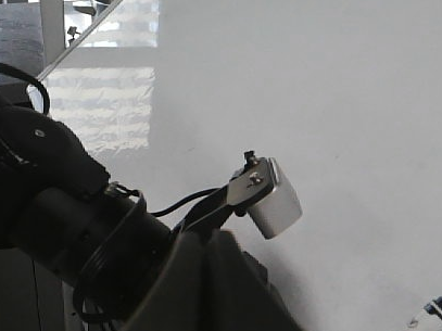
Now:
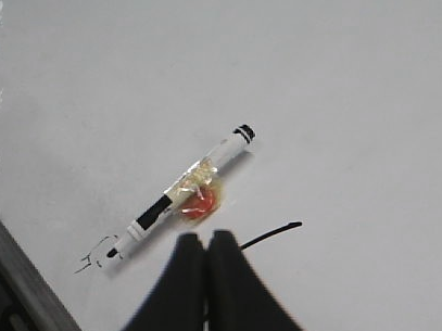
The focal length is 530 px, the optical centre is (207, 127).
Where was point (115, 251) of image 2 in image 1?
out of view
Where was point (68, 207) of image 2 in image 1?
out of view
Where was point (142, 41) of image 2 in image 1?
[300, 116]
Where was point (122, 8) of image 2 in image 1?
[275, 63]
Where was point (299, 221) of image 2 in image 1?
out of view
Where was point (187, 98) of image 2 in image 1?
[359, 214]
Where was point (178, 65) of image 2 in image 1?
[346, 160]
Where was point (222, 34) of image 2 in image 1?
[403, 116]
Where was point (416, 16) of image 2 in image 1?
out of view
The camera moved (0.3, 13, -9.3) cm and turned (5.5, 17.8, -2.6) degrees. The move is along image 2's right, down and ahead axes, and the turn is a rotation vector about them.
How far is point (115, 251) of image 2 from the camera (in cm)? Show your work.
Match in image 1: out of view, so can't triangulate
Depth: about 39.0 cm
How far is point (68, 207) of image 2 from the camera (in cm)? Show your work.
Match in image 1: out of view, so can't triangulate
Depth: about 44.5 cm
